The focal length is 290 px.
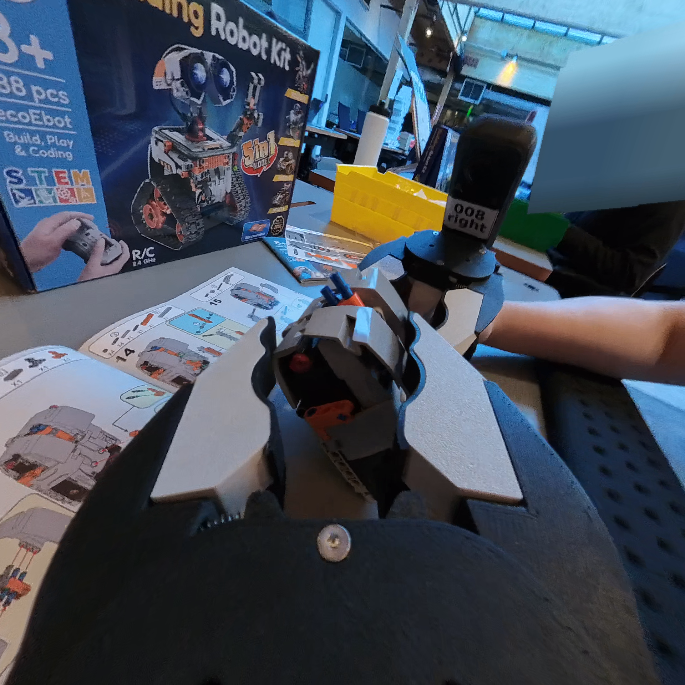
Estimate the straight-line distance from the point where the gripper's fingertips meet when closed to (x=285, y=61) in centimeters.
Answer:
32.4

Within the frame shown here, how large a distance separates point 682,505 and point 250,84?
511 millimetres

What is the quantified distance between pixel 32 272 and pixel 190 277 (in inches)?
4.51

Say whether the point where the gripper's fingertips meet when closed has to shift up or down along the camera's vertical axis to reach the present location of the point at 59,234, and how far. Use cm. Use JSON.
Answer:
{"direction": "up", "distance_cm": 6.8}

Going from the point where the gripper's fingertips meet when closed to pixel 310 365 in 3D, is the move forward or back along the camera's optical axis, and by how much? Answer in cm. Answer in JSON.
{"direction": "back", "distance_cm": 3.1}

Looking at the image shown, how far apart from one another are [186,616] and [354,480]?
0.133 metres

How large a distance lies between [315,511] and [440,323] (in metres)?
0.141

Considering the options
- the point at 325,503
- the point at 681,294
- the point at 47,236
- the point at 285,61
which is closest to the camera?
the point at 325,503

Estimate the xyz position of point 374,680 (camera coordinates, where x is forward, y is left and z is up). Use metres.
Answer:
(0.037, -0.004, -0.043)

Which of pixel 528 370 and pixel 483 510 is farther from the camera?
pixel 528 370

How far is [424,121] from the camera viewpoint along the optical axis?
4.000 feet

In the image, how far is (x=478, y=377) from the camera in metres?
0.092

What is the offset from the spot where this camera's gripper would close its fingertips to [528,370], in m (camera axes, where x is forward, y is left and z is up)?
(0.196, -0.227, -0.048)

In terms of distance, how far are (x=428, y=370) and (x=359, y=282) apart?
60 mm

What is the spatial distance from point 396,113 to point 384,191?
5680mm

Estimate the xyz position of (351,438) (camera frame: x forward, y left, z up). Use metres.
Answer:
(0.132, -0.004, -0.044)

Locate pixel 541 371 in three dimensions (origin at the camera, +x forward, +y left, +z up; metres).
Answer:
(0.340, -0.235, -0.035)

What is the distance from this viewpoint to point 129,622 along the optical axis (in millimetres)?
42

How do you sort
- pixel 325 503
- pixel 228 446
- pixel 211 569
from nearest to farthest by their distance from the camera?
pixel 211 569 → pixel 228 446 → pixel 325 503

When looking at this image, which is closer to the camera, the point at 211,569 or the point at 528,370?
the point at 211,569

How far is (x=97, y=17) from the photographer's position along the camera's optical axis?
17.8 centimetres

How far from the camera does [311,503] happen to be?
0.537 feet

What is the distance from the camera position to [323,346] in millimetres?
113

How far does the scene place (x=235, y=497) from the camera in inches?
2.60

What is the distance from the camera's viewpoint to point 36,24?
0.529ft

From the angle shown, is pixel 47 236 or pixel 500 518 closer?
pixel 500 518

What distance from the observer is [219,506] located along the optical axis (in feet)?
0.209
